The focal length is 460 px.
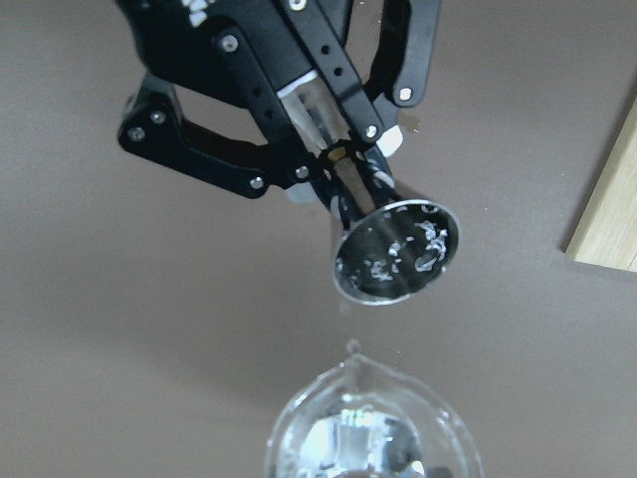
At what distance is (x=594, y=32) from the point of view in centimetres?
38.6

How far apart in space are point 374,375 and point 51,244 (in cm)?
35.3

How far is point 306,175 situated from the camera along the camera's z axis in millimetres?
189

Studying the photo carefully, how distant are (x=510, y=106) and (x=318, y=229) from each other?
204mm

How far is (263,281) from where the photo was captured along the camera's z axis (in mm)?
458

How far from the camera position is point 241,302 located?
1.528ft

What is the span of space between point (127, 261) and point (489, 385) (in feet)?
1.37

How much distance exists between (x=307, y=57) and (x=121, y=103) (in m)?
0.28

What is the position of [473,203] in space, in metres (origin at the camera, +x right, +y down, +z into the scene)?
(0.147, -0.032, 0.441)

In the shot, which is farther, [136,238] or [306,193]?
[136,238]

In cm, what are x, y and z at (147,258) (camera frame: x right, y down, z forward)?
(-16.4, 2.0, 43.9)

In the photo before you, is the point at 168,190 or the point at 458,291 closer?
the point at 168,190

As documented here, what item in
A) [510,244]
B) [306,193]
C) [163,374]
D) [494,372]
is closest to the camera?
[306,193]

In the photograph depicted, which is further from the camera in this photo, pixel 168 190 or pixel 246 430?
pixel 246 430

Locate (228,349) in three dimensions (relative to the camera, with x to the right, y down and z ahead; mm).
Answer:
(-97, 118, 487)

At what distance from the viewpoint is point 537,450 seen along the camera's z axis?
0.58 m

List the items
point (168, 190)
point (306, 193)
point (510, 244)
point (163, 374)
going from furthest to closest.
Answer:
point (163, 374)
point (510, 244)
point (168, 190)
point (306, 193)

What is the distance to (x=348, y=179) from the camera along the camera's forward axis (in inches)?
7.19

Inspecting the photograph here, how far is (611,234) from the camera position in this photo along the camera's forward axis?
446mm

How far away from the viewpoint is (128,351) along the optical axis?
47.9 centimetres

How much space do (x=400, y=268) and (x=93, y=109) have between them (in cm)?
32.7

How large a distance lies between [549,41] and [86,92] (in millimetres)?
388

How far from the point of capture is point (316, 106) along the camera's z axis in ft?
0.62
